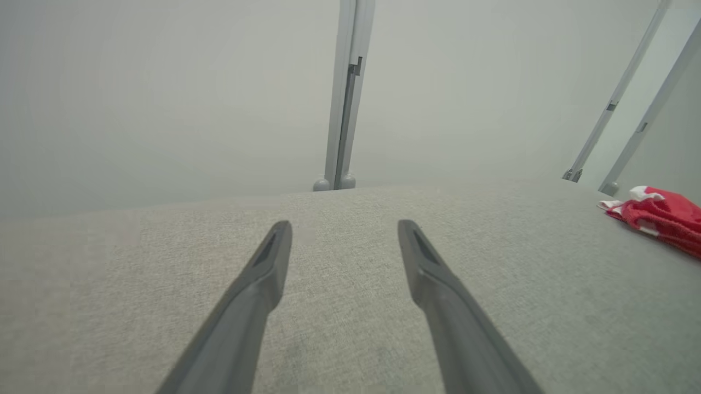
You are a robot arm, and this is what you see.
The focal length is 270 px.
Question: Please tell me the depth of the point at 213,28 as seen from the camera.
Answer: About 41.1 cm.

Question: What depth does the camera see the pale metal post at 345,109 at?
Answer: About 58.1 cm.

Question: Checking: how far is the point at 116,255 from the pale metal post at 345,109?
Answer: About 49.1 cm.

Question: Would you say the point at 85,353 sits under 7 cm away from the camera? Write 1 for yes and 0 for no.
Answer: 0

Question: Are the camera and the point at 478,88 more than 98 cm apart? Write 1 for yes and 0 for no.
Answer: 0

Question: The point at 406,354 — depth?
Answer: About 14.8 cm.

